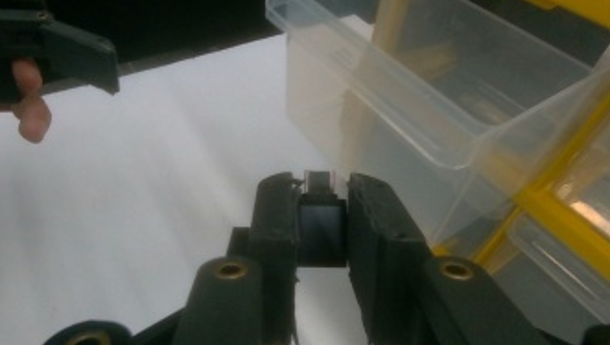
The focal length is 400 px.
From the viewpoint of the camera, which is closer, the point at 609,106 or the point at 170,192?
the point at 609,106

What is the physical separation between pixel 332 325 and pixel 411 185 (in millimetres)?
151

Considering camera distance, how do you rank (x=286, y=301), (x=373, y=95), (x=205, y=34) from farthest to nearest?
1. (x=205, y=34)
2. (x=373, y=95)
3. (x=286, y=301)

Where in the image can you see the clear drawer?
(421, 74)

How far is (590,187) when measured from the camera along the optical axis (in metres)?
0.195

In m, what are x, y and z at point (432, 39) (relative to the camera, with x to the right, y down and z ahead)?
(0.064, -0.068, 0.208)

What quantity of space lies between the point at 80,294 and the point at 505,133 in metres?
0.281

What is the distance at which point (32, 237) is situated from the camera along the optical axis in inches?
11.68

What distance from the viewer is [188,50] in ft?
4.595

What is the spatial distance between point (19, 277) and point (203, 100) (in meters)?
0.231

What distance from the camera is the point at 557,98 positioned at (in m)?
0.134

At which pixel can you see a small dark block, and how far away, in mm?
[321, 220], 95 mm

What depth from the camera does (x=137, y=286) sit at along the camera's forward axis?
0.280m

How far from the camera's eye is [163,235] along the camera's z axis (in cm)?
31.0

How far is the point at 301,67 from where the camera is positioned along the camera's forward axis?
0.195 meters

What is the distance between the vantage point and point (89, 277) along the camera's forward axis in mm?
281

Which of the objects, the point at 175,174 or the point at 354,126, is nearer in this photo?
the point at 354,126

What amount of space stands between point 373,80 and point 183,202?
0.236m

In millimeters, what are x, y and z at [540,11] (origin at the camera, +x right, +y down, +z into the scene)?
(106, -72, 186)
